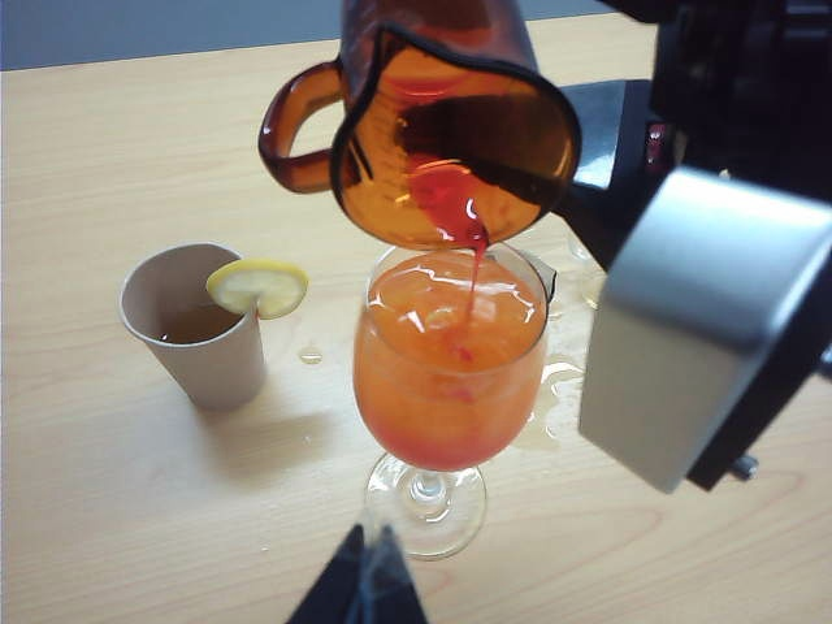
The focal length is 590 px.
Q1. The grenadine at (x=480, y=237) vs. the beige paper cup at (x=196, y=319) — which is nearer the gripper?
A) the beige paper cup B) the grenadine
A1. B

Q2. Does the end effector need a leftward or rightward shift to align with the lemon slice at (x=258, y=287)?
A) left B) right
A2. A

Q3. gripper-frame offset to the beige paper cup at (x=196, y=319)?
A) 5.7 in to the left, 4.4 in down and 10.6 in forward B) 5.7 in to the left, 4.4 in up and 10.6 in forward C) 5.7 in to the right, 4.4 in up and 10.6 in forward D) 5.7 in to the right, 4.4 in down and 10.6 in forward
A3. A

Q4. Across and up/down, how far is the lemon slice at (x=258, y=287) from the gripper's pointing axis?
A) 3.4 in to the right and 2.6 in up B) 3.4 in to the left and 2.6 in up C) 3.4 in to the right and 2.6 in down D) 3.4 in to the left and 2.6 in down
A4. D

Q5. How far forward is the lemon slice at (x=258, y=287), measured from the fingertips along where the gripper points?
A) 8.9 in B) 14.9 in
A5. A

